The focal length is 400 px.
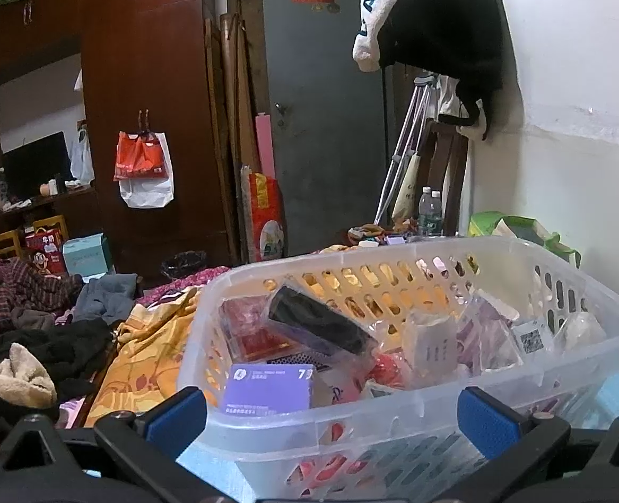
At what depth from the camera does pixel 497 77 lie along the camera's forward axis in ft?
3.446

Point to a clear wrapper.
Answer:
[319,320]

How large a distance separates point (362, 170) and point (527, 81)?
5.288 ft

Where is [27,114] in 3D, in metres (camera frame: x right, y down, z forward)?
(-2.093, -1.094, 2.266)

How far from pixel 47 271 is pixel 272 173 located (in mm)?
1564

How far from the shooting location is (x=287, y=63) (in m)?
2.285

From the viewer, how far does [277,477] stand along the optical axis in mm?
187

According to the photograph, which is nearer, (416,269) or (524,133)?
(416,269)

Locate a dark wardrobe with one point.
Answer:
[141,84]

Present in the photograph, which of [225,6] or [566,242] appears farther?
[225,6]

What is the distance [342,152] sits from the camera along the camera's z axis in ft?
8.258

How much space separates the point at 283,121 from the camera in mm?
2411

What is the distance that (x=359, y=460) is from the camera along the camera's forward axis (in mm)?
185

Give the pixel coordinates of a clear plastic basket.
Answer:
(618, 317)

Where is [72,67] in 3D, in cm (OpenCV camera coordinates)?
(-167.1, -135.3, 221.4)

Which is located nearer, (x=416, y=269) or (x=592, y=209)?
(x=416, y=269)

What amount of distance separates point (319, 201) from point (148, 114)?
1.216 meters

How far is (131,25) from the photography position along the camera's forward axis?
1.827m

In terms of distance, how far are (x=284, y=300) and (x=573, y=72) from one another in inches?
39.55

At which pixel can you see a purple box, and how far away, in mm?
(268, 387), 201 mm

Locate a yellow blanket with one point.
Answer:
(146,349)

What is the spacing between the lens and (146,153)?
2033mm
